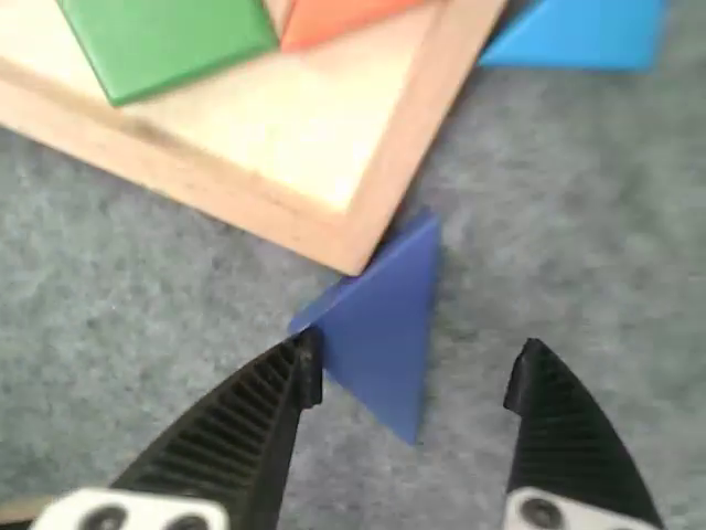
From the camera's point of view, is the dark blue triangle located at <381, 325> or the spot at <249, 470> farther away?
the dark blue triangle located at <381, 325>
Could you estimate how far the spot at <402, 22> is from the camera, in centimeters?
roughly 9.6 centimetres
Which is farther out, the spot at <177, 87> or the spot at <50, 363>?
the spot at <50, 363>
